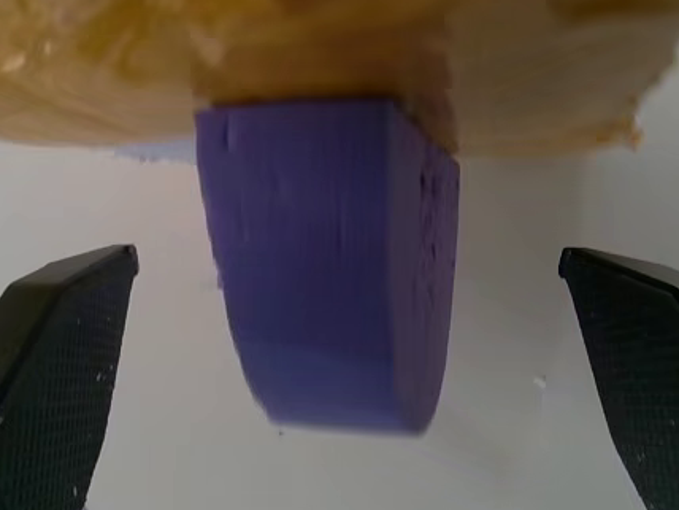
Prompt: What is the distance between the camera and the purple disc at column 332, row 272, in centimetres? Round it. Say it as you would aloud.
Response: seven centimetres

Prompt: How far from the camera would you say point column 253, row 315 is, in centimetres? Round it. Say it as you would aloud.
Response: seven centimetres

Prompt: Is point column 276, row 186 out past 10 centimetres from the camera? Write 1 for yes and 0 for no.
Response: 0

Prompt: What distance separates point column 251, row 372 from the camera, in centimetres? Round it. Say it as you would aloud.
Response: eight centimetres

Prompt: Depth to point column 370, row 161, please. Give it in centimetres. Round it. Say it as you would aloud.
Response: seven centimetres

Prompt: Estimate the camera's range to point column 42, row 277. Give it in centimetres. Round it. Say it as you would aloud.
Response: eight centimetres

